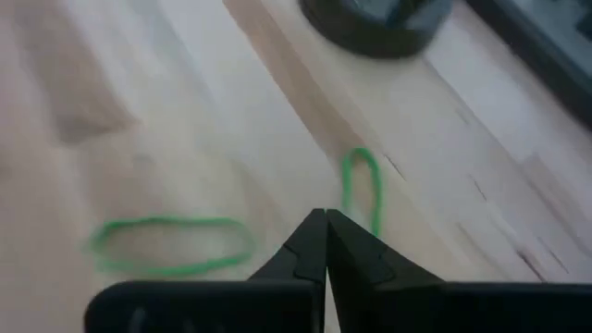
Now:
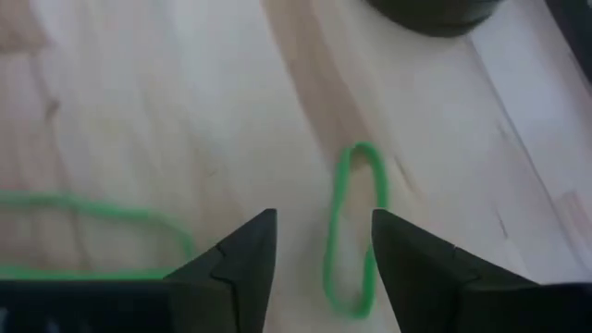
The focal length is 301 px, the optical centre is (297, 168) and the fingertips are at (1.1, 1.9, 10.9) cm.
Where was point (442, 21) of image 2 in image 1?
[397, 52]
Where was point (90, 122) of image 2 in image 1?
[168, 166]
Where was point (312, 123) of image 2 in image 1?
[315, 138]
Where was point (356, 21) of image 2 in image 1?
[333, 59]
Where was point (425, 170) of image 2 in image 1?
[410, 162]
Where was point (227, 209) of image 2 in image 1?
[269, 208]
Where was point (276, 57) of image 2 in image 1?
[278, 93]
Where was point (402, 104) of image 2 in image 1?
[382, 115]
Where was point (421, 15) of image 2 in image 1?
[380, 48]
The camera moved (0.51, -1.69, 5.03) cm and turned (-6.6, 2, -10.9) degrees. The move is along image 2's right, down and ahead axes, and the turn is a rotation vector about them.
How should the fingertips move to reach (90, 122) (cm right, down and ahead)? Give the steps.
Match in image 1: (168, 166)
Lens distortion: small
Without the rotation = (168, 166) rotated by (6.6, -2, 10.9) degrees = (160, 105)
Parallax in x = 160 - 90 = 70 px
Pixels from centre = 160 - 297 = -137 px
Depth = (focal length * move right - pixels from centre * move ahead) / parallax = (301 * 0.51 - (-137) * 5.03) / 70 = (153.51 - (-689.11)) / 70 = 842.62 / 70 = 12.0 cm
Right of the camera: about -8.4 cm
Down from the camera: about -1.9 cm
From the fingertips = (right, down, depth) - fingertips = (-8.4, -1.9, 12.0) - (1.1, 1.9, 10.9) = (-9.5, -3.8, 1.1) cm
Between the fingers? no
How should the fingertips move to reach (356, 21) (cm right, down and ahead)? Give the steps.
Match in image 1: (333, 59)
Lens distortion: small
Without the rotation = (333, 59) rotated by (6.6, -2, 10.9) degrees = (348, 27)
Parallax in x = 348 - 356 = -8 px, too small to triangulate
Depth by eye: about 16.8 cm
Right of the camera = (x - centre x) * depth / focal length = (356 - 297) * 16.8 / 301 = 3.3 cm
Down from the camera = (y - centre y) * depth / focal length = (21 - 168) * 16.8 / 301 = -8.2 cm
From the fingertips = (right, down, depth) - fingertips = (3.3, -8.2, 16.8) - (1.1, 1.9, 10.9) = (2.2, -10.1, 5.9) cm
Between the fingers? no
